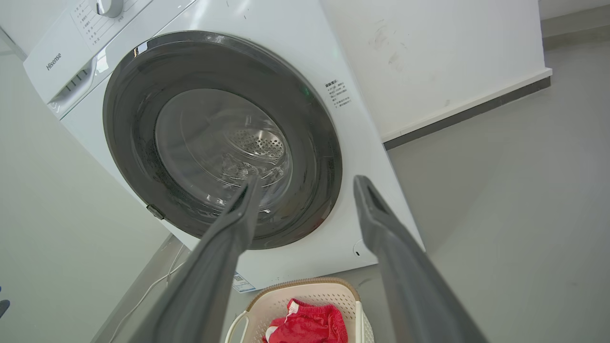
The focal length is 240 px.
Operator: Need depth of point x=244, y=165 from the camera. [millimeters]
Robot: 578 mm
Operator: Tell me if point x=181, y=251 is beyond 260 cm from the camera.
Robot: no
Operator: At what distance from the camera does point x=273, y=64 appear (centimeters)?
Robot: 35.2 cm
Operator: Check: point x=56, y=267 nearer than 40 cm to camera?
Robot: no
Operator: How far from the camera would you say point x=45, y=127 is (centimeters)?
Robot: 103.0 cm
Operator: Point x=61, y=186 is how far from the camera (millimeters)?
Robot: 1034 mm
